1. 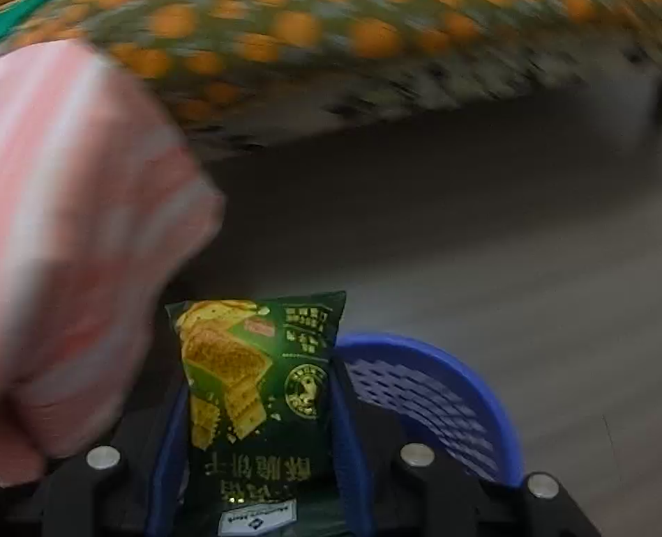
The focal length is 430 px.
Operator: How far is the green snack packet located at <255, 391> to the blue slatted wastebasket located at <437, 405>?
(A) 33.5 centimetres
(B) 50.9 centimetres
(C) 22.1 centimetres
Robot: (A)
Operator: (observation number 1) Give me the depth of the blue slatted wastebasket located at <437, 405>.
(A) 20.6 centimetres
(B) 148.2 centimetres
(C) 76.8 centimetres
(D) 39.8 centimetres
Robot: (D)
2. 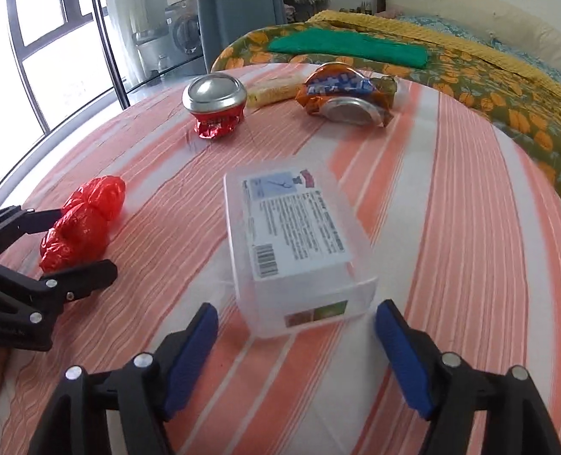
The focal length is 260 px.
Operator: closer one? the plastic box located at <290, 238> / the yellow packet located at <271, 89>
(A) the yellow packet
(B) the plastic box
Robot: (B)
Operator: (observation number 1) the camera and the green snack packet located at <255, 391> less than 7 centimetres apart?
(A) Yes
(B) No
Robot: (B)
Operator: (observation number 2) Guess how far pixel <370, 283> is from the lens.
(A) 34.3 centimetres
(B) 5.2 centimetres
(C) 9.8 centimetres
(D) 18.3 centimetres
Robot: (C)
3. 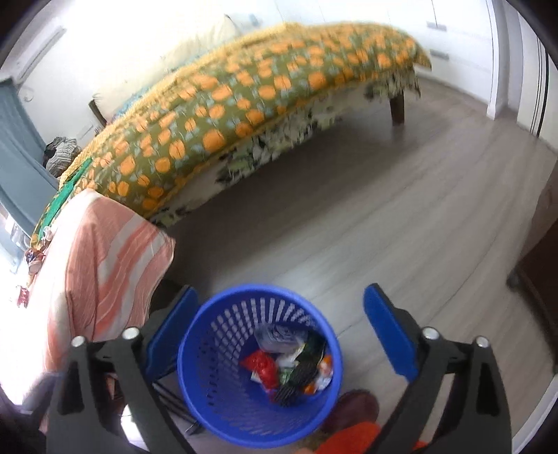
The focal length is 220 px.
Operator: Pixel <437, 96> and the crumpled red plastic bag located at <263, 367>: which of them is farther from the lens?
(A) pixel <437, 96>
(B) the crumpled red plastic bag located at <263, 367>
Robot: (A)
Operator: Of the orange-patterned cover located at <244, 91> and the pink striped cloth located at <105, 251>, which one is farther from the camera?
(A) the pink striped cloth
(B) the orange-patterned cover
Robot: (B)
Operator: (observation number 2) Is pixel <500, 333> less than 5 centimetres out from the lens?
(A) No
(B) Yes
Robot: (A)
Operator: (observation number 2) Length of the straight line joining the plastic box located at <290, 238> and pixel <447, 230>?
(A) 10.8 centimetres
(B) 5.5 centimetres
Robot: (A)
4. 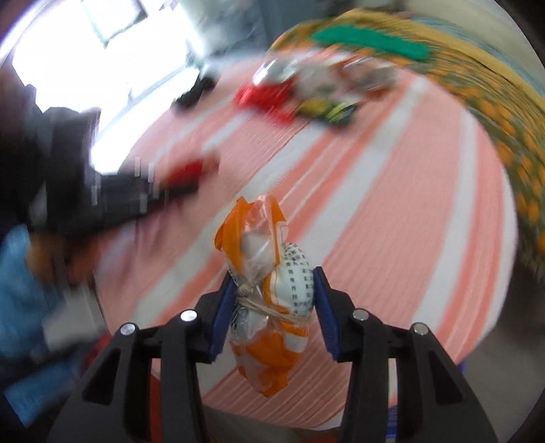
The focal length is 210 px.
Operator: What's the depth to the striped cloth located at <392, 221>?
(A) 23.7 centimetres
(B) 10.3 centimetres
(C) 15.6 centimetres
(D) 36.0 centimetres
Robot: (C)
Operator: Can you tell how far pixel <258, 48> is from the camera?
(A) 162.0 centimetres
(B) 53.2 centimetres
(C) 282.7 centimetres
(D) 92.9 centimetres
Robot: (A)
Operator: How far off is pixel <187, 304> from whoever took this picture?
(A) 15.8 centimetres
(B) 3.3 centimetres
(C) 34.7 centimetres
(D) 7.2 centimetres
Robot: (A)
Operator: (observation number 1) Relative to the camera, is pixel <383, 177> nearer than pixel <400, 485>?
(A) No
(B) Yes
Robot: (A)
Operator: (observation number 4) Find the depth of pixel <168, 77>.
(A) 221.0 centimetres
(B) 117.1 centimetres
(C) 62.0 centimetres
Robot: (A)
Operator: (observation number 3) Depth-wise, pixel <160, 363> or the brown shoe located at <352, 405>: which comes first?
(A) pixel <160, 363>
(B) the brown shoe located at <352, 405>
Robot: (A)
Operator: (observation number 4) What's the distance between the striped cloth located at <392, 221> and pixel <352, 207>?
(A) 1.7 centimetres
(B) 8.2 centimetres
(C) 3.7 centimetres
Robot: (C)
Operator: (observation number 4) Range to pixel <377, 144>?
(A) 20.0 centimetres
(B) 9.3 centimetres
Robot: (A)
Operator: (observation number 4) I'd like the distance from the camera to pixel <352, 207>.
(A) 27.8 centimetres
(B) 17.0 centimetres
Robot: (B)
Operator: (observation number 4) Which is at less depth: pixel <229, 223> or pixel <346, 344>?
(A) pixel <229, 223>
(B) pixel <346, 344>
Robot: (B)
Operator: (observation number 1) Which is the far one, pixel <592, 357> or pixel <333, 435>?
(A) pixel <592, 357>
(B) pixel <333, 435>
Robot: (A)
